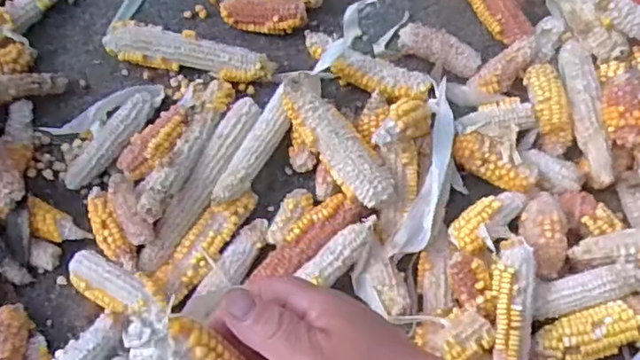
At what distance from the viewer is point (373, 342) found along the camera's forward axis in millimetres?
279

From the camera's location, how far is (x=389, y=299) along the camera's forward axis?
52.4 cm

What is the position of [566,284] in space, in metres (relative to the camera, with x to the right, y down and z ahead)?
(0.212, 0.089, 0.521)

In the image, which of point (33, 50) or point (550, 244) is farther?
point (33, 50)

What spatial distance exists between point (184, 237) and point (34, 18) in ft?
1.043

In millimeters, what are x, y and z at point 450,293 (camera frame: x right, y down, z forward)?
(115, 100, 534)

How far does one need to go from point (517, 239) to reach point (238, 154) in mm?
264

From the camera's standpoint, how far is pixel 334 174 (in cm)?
55.9

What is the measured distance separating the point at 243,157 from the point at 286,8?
0.179 metres

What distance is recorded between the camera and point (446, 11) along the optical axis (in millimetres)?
669

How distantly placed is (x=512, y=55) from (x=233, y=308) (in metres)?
0.441

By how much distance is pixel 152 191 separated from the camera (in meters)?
0.540

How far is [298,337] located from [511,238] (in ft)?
1.002

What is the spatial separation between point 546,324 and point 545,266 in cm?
5.3

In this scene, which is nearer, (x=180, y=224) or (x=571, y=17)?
(x=180, y=224)

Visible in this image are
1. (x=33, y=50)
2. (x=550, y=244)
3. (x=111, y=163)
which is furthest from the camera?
(x=33, y=50)

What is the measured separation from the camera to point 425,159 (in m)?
0.573

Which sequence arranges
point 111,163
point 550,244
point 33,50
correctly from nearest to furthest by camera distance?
point 550,244
point 111,163
point 33,50

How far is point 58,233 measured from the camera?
57.5cm

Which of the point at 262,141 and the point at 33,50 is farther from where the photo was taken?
the point at 33,50

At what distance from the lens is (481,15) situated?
2.113ft

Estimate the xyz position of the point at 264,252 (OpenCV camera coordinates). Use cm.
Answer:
(-5.2, 6.7, 56.5)

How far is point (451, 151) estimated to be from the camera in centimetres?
58.4
